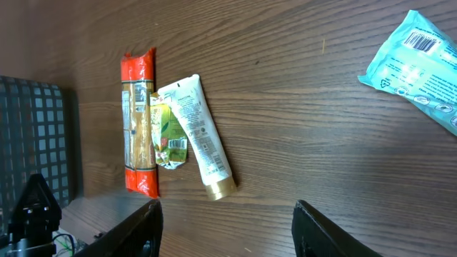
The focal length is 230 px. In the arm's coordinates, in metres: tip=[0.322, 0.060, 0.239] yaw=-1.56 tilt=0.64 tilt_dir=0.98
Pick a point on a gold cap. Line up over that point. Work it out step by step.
Gold cap: at (221, 188)
Going straight down, the gripper lands at: (326, 141)
Offset right in the image ≈ -0.139 m
Offset up in the image ≈ -0.078 m
Image right, in the arm's axes = (cos(yaw), sin(yaw)) = (cos(-1.56), sin(-1.56)) = (0.011, -1.000)
Image up, in the arm's axes = (-sin(yaw), cos(yaw)) = (1.000, 0.011)
Move = offset right × image right + offset up × image up = -0.139 × (0.011, -1.000) + (-0.078) × (1.000, 0.011) = (-0.080, 0.138) m
Goal = tip + move = (0.322, 0.060) + (-0.080, 0.138) = (0.242, 0.198) m
Distance to move = √((-0.080)² + 0.138²) = 0.160 m
Lined up to begin with (within 0.02 m)? 0.160 ≥ 0.02, so no
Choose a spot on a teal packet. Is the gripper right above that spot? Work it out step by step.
Teal packet: at (411, 71)
Going straight down, the gripper lands at: (326, 141)
Offset right in the image ≈ 0.082 m
Offset up in the image ≈ 0.080 m
Image right, in the arm's axes = (cos(yaw), sin(yaw)) = (cos(-1.56), sin(-1.56)) = (0.011, -1.000)
Image up, in the arm's axes = (-sin(yaw), cos(yaw)) = (1.000, 0.011)
Move = offset right × image right + offset up × image up = 0.082 × (0.011, -1.000) + 0.080 × (1.000, 0.011) = (0.081, -0.081) m
Goal = tip + move = (0.322, 0.060) + (0.081, -0.081) = (0.403, -0.021) m
Distance to move = √(0.081² + (-0.081)²) = 0.115 m
Lined up (within 0.02 m)? 0.115 ≥ 0.02, so no
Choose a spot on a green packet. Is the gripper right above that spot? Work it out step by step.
Green packet: at (167, 131)
Going straight down, the gripper lands at: (326, 141)
Offset right in the image ≈ -0.257 m
Offset up in the image ≈ 0.002 m
Image right, in the arm's axes = (cos(yaw), sin(yaw)) = (cos(-1.56), sin(-1.56)) = (0.011, -1.000)
Image up, in the arm's axes = (-sin(yaw), cos(yaw)) = (1.000, 0.011)
Move = offset right × image right + offset up × image up = -0.257 × (0.011, -1.000) + 0.002 × (1.000, 0.011) = (-0.001, 0.257) m
Goal = tip + move = (0.322, 0.060) + (-0.001, 0.257) = (0.321, 0.317) m
Distance to move = √((-0.001)² + 0.257²) = 0.257 m
Lined up (within 0.02 m)? 0.257 ≥ 0.02, so no
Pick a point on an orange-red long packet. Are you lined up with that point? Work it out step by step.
Orange-red long packet: at (137, 65)
Going straight down, the gripper lands at: (326, 141)
Offset right in the image ≈ -0.351 m
Offset up in the image ≈ 0.129 m
Image right, in the arm's axes = (cos(yaw), sin(yaw)) = (cos(-1.56), sin(-1.56)) = (0.011, -1.000)
Image up, in the arm's axes = (-sin(yaw), cos(yaw)) = (1.000, 0.011)
Move = offset right × image right + offset up × image up = -0.351 × (0.011, -1.000) + 0.129 × (1.000, 0.011) = (0.125, 0.352) m
Goal = tip + move = (0.322, 0.060) + (0.125, 0.352) = (0.447, 0.412) m
Distance to move = √(0.125² + 0.352²) = 0.374 m
Lined up (within 0.02 m)? 0.374 ≥ 0.02, so no
